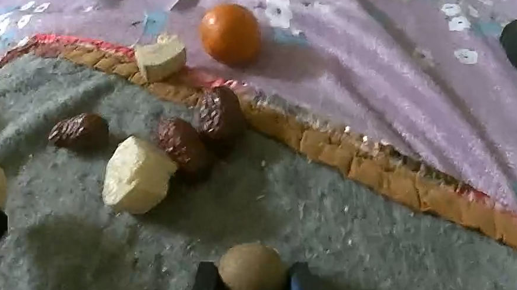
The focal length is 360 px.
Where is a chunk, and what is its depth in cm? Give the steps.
Location: (139, 172)
Opposite edges: (121, 211), (153, 145)
Size in pixels = √((153 - 121)² + (211 - 145)²) = 73 px
Actual size ≈ 2.7 cm
Depth = focal length × actual size / size in pixels = 360 × 2.7 / 73 = 13.3 cm
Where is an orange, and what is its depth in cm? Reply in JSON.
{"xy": [230, 37], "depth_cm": 17.8}
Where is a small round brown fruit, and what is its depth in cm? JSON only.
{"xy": [253, 273], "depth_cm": 10.9}
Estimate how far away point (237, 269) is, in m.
0.11
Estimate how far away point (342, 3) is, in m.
0.21
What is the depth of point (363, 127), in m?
0.16
